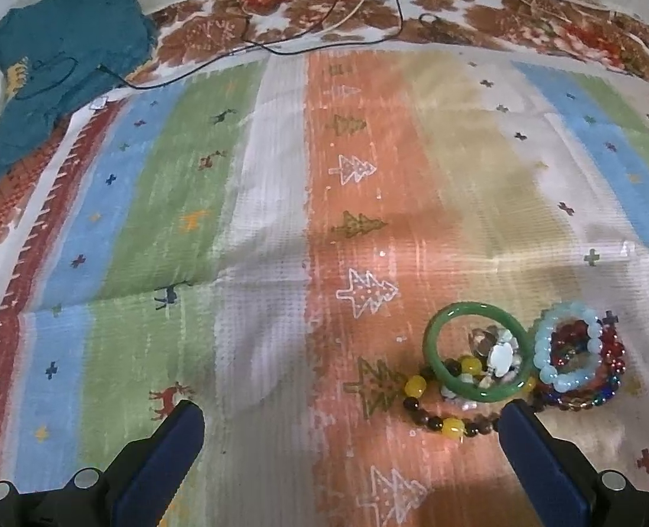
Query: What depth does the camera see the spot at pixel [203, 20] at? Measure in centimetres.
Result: About 59.8 cm
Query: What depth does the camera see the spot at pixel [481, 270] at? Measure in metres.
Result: About 0.251 m
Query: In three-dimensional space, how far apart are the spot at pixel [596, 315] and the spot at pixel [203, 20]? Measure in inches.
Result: About 31.6 in
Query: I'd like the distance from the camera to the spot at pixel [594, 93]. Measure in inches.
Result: About 16.3 in
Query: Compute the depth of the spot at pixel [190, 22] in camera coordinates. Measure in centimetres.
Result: About 60.3 cm
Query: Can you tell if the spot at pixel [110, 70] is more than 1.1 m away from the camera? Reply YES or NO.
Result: NO
